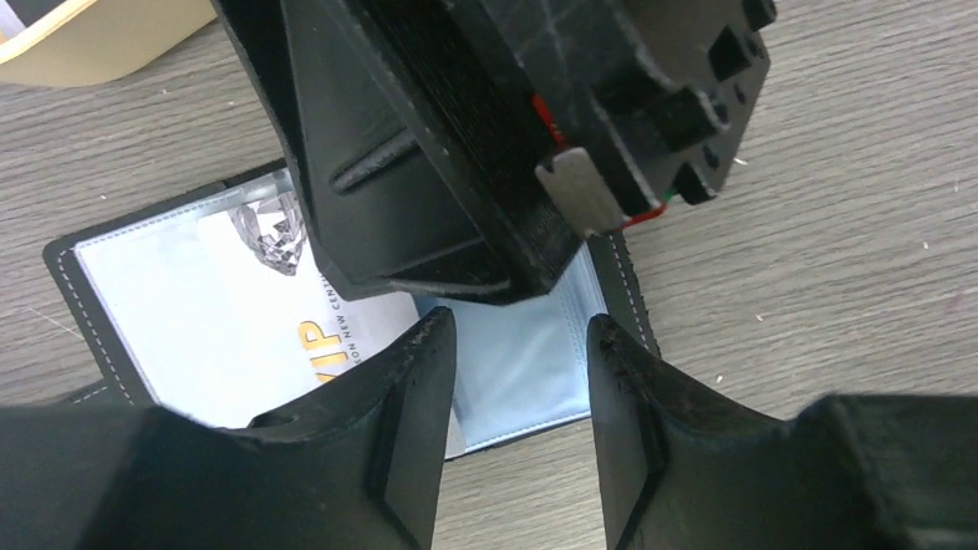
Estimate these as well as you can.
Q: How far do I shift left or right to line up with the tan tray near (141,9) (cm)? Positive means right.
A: -8.0
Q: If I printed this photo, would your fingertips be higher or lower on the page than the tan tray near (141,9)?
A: lower
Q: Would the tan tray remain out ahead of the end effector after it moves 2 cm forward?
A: yes
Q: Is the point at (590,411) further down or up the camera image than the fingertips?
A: down
